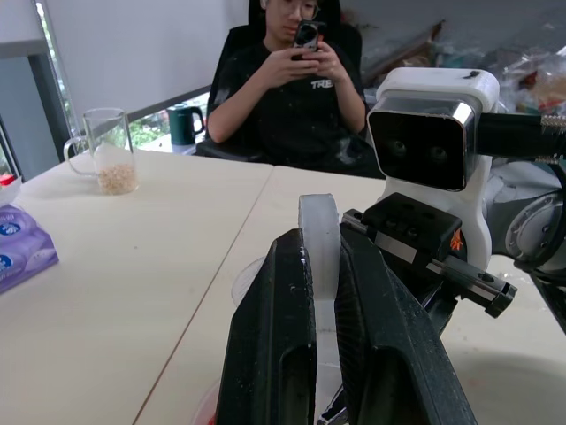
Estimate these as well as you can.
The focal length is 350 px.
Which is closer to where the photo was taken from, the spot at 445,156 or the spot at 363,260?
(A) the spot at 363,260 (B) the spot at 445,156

A

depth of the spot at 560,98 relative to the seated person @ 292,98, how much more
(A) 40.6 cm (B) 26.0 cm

B

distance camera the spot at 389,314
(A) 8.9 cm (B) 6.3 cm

B

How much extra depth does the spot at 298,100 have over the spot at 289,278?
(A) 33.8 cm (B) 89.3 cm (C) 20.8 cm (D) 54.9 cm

B

